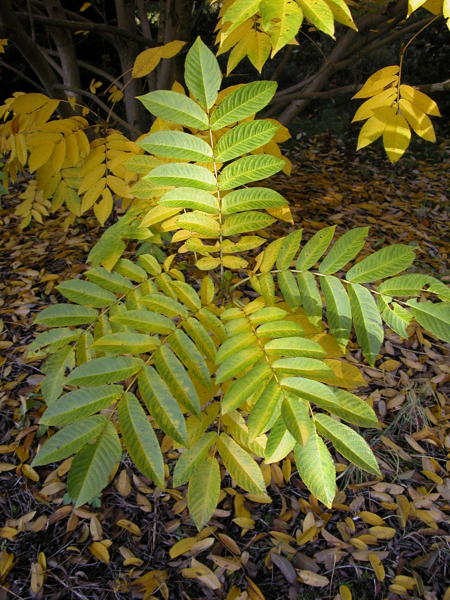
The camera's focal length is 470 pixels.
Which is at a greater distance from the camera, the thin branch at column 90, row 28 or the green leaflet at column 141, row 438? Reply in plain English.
the thin branch
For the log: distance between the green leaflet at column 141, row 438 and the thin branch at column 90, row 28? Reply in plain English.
114.2 cm or so.
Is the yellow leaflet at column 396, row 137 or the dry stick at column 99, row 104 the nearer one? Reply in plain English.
The yellow leaflet, I think.
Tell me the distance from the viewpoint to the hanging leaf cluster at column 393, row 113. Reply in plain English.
The camera is 85.3 cm from the hanging leaf cluster at column 393, row 113.
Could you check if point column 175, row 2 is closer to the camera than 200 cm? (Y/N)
Y
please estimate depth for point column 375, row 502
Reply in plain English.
About 105.6 cm.
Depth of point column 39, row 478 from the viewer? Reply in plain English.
Around 106.6 cm.
